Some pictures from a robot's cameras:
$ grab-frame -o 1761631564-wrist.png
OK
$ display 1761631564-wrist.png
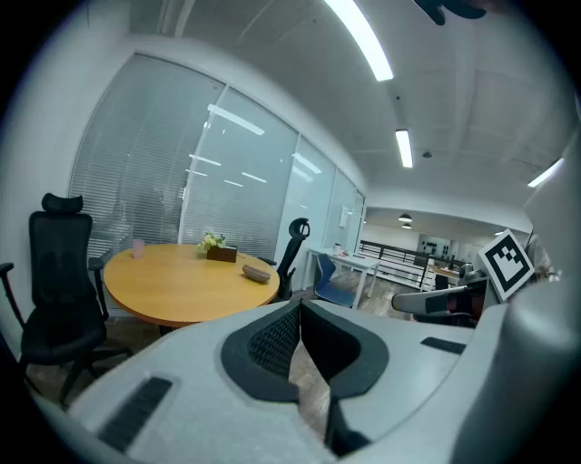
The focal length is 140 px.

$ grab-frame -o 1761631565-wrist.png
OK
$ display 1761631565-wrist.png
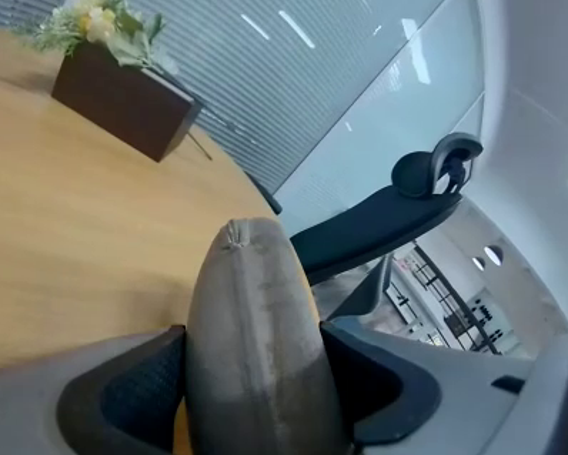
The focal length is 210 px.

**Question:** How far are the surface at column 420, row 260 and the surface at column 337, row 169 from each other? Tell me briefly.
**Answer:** 3.3 m

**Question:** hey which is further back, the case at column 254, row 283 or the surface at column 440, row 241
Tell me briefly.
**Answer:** The surface at column 440, row 241 is further away.

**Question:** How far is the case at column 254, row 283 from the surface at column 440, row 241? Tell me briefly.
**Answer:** ~4.5 m

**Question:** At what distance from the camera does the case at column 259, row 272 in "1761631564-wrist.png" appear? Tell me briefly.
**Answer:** I'd say 0.7 m.

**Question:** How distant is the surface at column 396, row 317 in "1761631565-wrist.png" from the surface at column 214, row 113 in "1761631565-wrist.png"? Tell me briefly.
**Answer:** Just about 3.7 m.

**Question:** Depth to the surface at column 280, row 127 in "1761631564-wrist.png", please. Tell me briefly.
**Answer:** The depth is 1.5 m.

